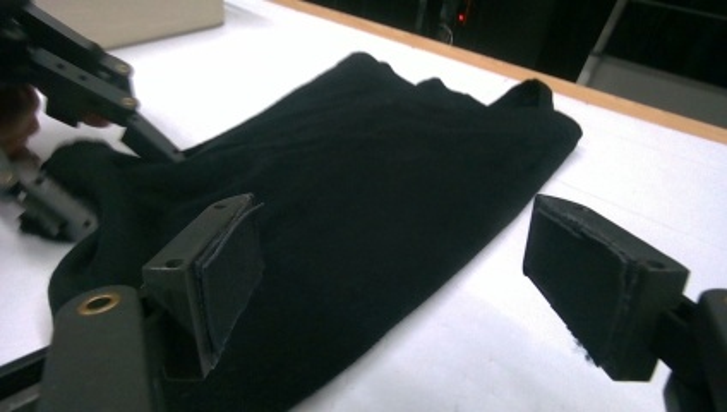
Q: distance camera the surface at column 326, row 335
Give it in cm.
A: 16.0
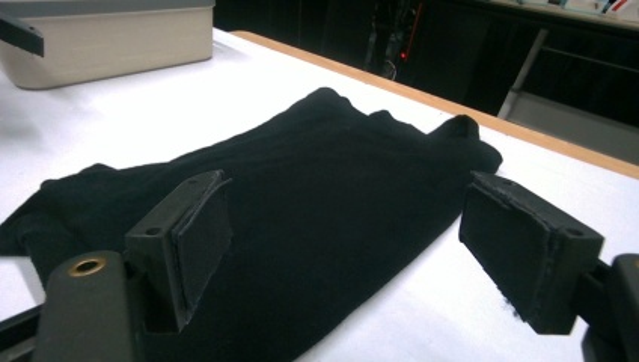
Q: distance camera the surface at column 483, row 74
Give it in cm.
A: 148.9
